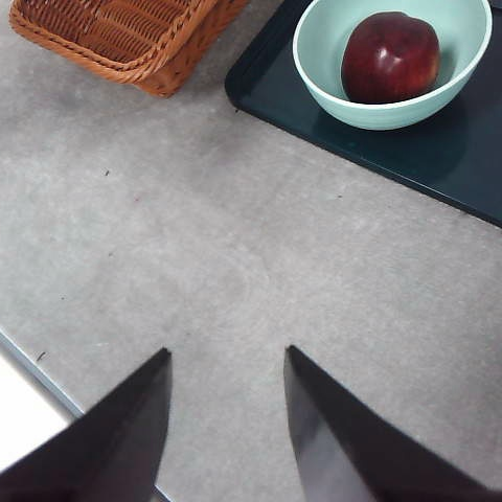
- Quick one: fingertip distance to the teal bowl near (460, 21)?
- roughly 30.6 cm
- Check the wrist cam and decide if the hand goes up or down to aim at the dark tray near (476, 156).
- up
- The dark tray near (476, 156), left of the hand or right of it?
- right
